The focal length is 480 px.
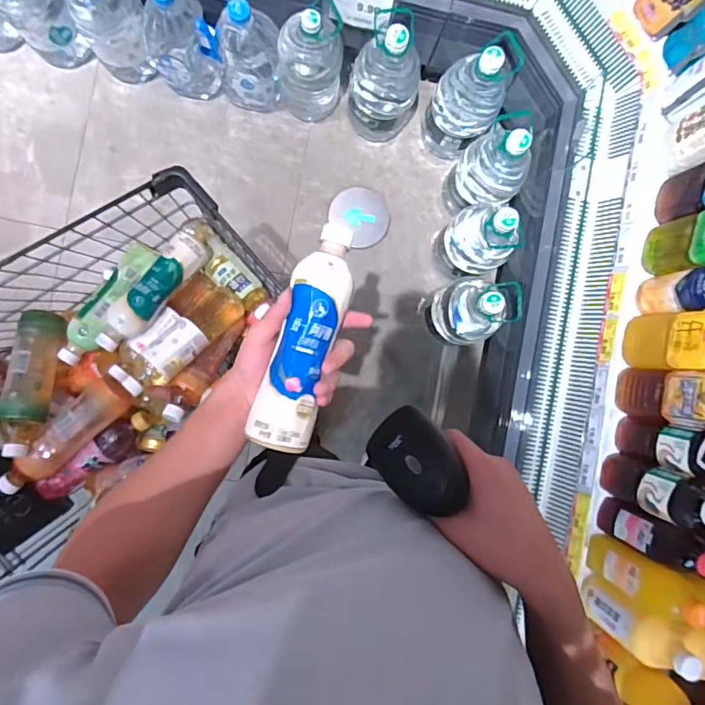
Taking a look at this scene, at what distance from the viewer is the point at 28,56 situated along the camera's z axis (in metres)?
1.411

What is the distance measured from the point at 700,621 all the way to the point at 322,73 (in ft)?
4.629

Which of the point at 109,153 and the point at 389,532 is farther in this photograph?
the point at 109,153

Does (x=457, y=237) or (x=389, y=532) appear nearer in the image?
(x=389, y=532)

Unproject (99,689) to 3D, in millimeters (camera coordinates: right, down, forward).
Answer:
(-94, 125, 180)

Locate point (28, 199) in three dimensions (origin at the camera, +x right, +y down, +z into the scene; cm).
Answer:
(-96.1, -45.3, 143.6)

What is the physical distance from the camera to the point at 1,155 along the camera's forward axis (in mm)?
1427

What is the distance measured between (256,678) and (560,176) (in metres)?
1.230

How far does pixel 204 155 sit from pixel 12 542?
1136 mm

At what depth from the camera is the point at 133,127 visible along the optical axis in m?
1.448

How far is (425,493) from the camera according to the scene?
1.248 feet

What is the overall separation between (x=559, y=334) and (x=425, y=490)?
94.4 cm

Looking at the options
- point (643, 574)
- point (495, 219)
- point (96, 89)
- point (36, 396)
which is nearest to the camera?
point (36, 396)

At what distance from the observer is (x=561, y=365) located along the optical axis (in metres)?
1.183

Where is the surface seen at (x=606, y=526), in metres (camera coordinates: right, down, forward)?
(0.566, 0.387, 1.078)

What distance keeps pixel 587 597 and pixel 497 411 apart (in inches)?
17.43

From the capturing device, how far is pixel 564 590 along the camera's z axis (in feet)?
1.140

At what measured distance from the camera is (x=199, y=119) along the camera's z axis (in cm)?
146.7

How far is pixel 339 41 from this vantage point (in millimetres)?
1188

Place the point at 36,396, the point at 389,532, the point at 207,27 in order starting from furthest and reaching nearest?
the point at 207,27, the point at 36,396, the point at 389,532

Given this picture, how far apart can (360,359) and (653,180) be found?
0.869 m

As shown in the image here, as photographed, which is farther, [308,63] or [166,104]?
[166,104]

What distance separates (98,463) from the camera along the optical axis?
79.7 centimetres
